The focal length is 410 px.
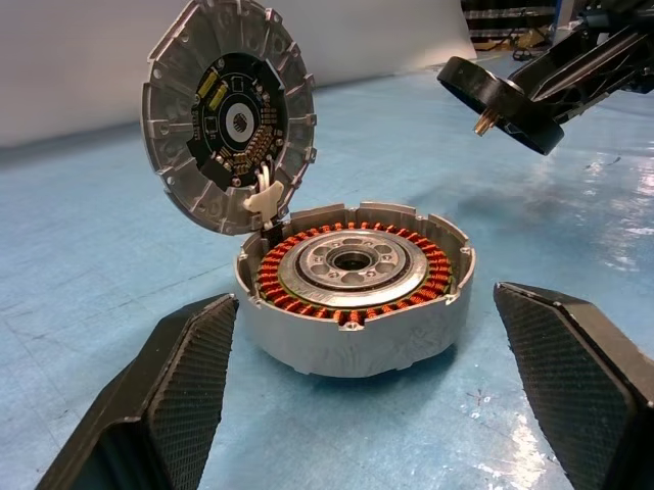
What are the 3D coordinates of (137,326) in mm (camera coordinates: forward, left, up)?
(176, 84, -33)

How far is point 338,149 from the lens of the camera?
0.396 m

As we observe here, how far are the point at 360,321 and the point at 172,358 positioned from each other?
0.073 m

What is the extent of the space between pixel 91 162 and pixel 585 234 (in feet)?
1.395

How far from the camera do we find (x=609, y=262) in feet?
0.661

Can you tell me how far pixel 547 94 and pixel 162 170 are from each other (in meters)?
0.206

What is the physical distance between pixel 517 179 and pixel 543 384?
0.259 metres

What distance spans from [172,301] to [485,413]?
0.143m

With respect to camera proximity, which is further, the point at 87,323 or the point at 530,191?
the point at 530,191

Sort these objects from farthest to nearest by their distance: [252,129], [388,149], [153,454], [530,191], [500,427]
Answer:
1. [388,149]
2. [530,191]
3. [252,129]
4. [500,427]
5. [153,454]

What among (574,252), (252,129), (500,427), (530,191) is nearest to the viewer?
(500,427)

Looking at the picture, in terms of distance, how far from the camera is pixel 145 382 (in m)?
0.066

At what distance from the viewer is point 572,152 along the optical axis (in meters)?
0.357

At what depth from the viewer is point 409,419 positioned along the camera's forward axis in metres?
0.132

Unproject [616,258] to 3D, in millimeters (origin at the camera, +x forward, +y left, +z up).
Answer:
(204, -148, -4)

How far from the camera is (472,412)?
0.132 meters

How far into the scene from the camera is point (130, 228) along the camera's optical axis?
0.264m

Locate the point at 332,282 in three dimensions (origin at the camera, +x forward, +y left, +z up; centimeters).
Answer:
(15.0, -0.2, -1.2)

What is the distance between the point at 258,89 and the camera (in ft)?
0.546

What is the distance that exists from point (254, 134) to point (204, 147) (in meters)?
0.028

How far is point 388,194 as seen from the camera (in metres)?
0.293

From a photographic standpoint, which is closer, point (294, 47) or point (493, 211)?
point (294, 47)

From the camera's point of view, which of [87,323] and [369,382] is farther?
[87,323]
